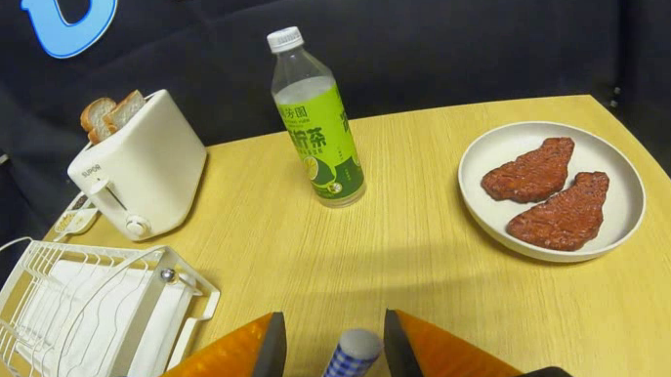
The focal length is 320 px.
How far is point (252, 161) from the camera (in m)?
0.480
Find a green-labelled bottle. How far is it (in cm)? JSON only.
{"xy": [316, 129], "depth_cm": 27.8}
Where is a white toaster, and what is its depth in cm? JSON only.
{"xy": [141, 167], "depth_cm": 33.6}
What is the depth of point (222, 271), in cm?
32.5
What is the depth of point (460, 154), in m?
0.355
